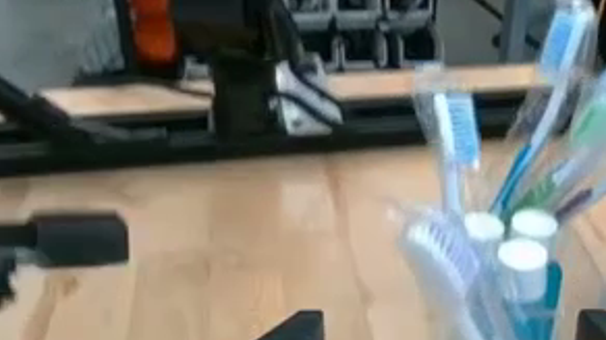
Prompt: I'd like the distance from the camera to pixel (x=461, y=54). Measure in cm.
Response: 311.8 centimeters

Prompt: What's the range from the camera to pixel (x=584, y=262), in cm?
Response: 43.6 centimeters

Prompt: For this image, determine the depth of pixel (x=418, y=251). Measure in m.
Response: 0.186 meters

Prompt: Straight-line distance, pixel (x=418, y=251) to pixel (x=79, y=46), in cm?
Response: 284.1 centimeters

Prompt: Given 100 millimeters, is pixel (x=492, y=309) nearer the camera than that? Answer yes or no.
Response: no

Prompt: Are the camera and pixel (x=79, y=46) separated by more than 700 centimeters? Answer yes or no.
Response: no

